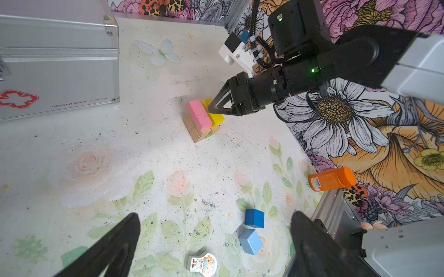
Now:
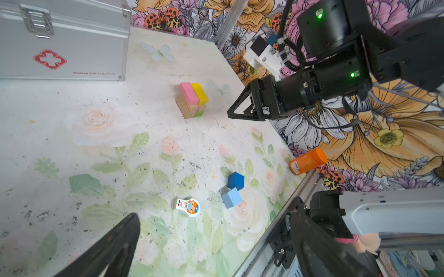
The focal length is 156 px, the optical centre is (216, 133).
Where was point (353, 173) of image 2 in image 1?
[379, 190]
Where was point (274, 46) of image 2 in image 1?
moved
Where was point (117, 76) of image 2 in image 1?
[110, 99]
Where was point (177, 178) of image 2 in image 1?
[189, 225]
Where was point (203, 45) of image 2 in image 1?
[211, 32]
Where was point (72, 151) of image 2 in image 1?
[61, 218]
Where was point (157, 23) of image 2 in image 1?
[155, 8]
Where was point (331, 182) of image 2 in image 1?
[352, 194]
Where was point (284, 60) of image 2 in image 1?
moved
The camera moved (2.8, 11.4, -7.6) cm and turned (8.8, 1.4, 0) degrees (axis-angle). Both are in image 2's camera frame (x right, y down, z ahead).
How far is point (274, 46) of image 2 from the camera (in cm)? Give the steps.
In image 1: it moved, so can't triangulate
Depth by eye ≈ 30.1 cm
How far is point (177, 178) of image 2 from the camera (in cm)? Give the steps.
In image 1: (189, 225)
Lens distortion: small, but non-square pixels can throw off triangulation
Depth by eye ≈ 33.9 cm
